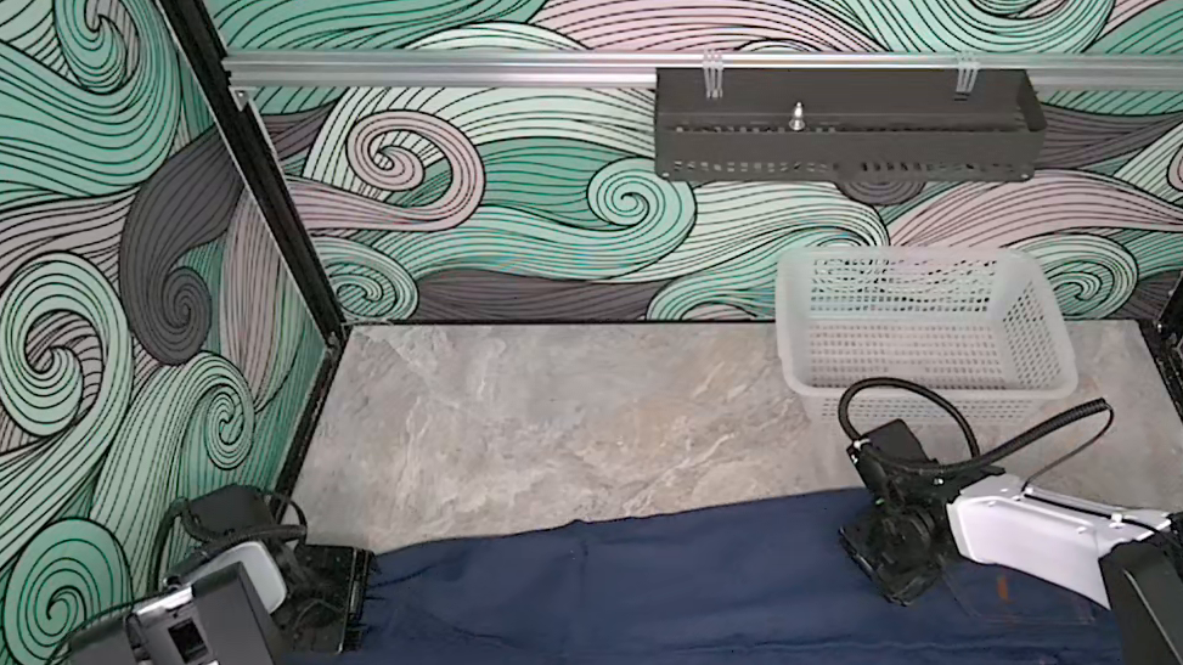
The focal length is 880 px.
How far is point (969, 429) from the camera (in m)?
0.961
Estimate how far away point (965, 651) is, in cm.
94.5
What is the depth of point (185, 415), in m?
0.950
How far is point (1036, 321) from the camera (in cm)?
115.7
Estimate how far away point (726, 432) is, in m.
1.129
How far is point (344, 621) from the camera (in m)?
0.849
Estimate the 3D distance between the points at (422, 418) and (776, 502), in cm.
47.0
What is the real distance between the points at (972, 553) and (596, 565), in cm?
44.6
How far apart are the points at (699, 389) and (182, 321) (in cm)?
60.0
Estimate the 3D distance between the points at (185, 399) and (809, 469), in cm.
70.4
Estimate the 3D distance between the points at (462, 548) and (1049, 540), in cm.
63.7
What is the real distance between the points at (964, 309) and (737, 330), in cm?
32.2
